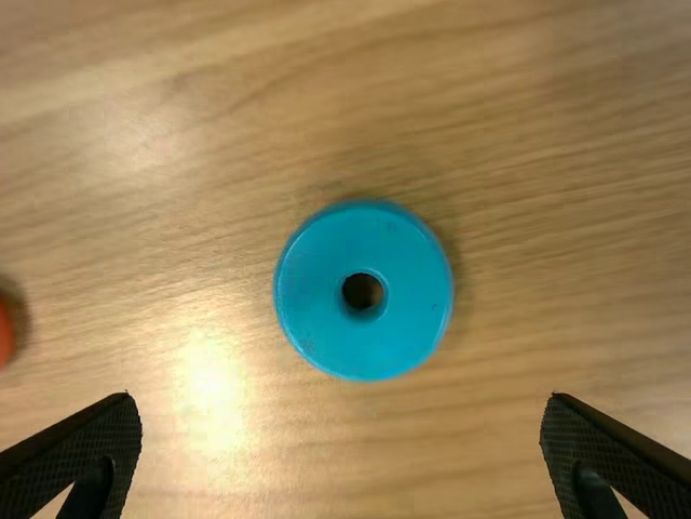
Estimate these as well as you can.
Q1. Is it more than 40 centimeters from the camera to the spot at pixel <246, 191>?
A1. No.

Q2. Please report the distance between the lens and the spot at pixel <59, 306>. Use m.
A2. ~0.172 meters.

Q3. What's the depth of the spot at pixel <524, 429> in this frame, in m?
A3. ~0.161 meters.

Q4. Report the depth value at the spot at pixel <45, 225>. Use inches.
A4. ~6.6 inches.

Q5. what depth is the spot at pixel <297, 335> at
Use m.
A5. ~0.143 meters.

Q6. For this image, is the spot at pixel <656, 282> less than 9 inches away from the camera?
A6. Yes.

